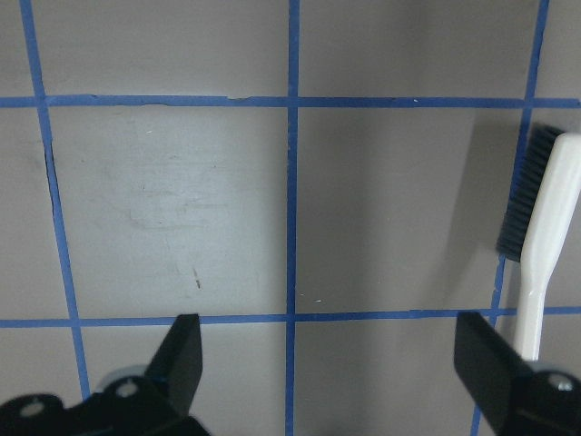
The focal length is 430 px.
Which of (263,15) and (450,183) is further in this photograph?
(450,183)

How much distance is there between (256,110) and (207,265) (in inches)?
6.81

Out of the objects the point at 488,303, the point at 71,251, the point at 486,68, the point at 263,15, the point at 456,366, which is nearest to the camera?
the point at 456,366

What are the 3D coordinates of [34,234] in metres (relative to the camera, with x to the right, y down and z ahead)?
(-0.273, 0.018, 0.438)

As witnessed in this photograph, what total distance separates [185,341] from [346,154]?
13.25 inches

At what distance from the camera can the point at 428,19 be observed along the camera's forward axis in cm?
40.2

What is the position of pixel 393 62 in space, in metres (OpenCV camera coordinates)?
(0.093, -0.150, 0.411)

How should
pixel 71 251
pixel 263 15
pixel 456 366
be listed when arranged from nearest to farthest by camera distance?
pixel 456 366
pixel 263 15
pixel 71 251

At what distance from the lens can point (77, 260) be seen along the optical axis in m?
0.45

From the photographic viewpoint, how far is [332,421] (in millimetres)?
530

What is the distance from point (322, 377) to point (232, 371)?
10.8 centimetres

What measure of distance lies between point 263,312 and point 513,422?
416mm

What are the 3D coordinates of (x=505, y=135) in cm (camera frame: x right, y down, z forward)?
(21.5, -8.4, 43.9)

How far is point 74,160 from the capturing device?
0.42 m

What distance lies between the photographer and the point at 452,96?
1.393 ft

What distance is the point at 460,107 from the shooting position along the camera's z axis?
0.43m

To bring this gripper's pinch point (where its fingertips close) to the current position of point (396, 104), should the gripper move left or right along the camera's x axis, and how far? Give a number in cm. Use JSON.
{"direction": "right", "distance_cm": 8.7}

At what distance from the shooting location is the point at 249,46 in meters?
0.40

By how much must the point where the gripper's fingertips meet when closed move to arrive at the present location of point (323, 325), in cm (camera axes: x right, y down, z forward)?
(1.8, 8.7, 33.1)

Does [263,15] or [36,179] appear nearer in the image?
[263,15]

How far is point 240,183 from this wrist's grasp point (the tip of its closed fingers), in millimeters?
295

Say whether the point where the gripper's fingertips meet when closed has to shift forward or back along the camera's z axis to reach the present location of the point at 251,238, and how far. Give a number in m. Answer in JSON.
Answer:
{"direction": "forward", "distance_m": 0.295}

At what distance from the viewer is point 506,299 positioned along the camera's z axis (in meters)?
0.50

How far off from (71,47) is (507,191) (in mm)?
457

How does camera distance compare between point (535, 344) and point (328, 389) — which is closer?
point (535, 344)

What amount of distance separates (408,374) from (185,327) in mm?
450

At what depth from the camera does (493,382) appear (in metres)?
0.12
